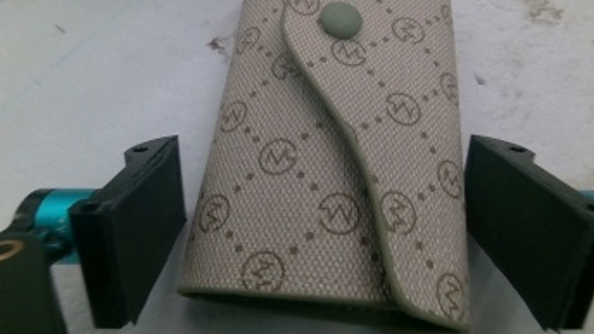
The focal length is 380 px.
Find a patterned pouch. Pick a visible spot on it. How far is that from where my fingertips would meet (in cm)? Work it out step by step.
Where the fingertips would meet: pixel (320, 179), depth ≈ 11.4 cm
Patterned pouch: pixel (327, 227), depth ≈ 7.4 cm
Ahead = object depth − fingertip depth = 7.4 − 11.4 = -4.0 cm
Right of the fingertips ≈ -0.2 cm
Down from the fingertips ≈ 0.7 cm
Total distance = √(ahead² + right² + down²) = √((-4.0)² + (-0.2)² + 0.7²) = 4.1 cm
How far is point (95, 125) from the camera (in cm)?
11.7
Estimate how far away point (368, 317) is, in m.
0.091
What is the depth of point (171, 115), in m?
0.118
